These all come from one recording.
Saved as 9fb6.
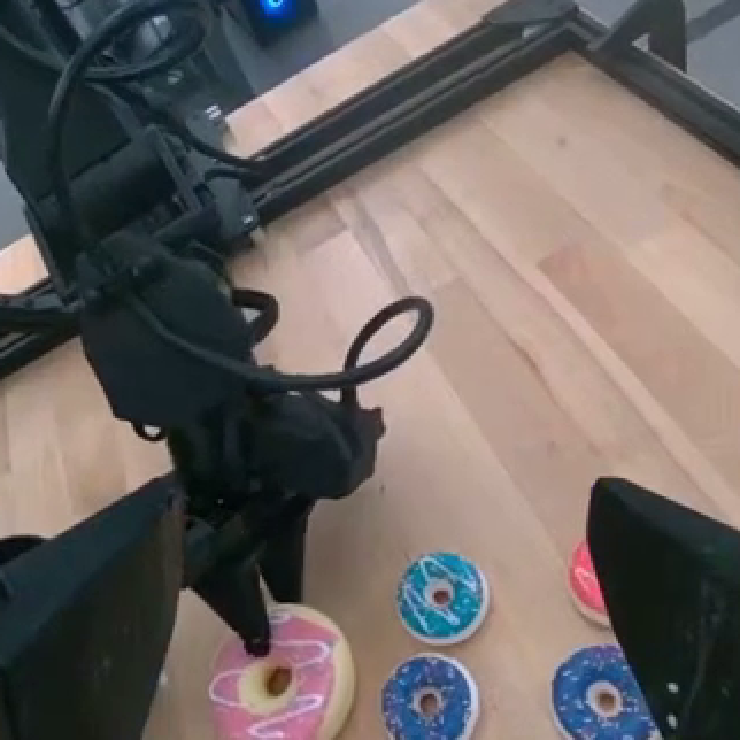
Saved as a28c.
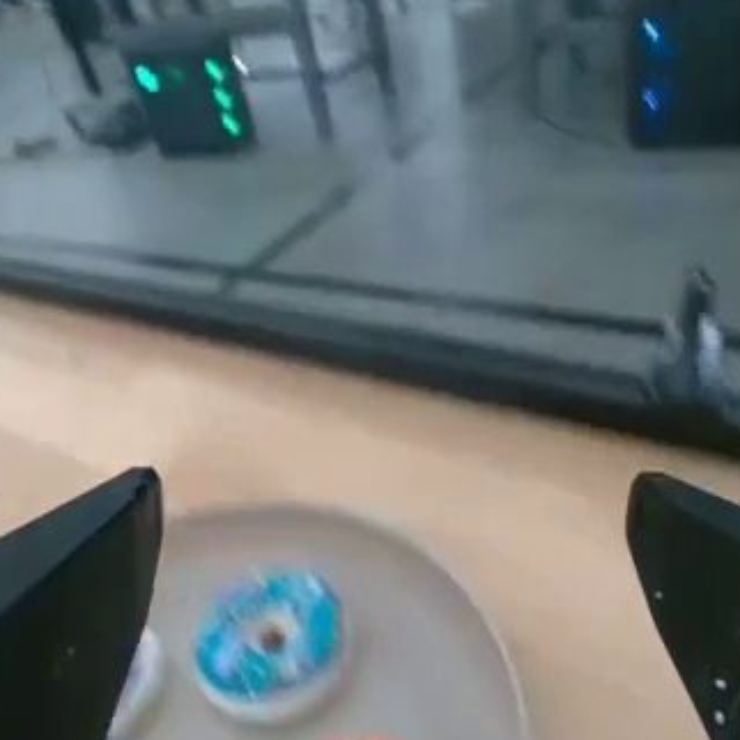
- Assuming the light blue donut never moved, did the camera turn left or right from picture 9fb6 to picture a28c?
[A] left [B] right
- [B] right
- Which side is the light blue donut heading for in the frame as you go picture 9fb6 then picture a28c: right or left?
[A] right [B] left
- [B] left
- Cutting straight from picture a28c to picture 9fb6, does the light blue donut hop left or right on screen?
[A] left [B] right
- [B] right
